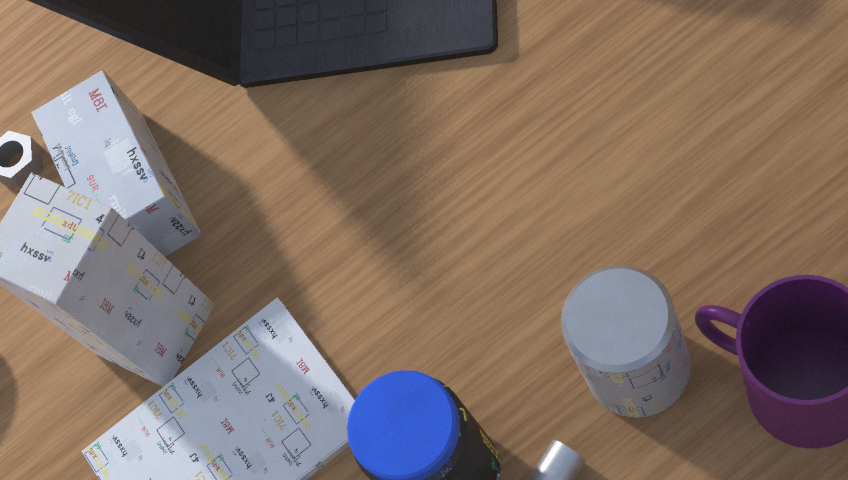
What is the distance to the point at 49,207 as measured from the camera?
1.077m

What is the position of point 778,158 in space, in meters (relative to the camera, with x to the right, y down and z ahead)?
(0.258, -0.059, 1.163)

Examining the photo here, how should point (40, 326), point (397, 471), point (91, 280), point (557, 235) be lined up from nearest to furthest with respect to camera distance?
1. point (397, 471)
2. point (91, 280)
3. point (557, 235)
4. point (40, 326)

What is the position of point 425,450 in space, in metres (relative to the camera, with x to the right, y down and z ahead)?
(0.001, 0.132, 1.006)

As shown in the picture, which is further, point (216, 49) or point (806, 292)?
point (216, 49)

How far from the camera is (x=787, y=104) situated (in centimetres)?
117.8

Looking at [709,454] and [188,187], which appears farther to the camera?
[188,187]

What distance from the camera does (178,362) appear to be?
1214 mm

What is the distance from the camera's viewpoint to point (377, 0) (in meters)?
1.287

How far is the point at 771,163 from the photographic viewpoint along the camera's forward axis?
116.3 centimetres

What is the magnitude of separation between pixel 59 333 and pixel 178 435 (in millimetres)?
145

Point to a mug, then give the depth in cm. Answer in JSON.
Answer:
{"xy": [791, 357], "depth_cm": 110.0}

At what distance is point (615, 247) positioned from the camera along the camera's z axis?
1.168m

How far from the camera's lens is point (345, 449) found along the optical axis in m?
1.160

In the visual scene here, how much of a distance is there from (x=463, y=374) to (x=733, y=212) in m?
0.228

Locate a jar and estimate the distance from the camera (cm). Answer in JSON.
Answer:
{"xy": [418, 432], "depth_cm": 101.2}

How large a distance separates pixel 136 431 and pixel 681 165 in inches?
17.76

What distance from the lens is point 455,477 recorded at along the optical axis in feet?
3.389

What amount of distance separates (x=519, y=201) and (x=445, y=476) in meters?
0.262
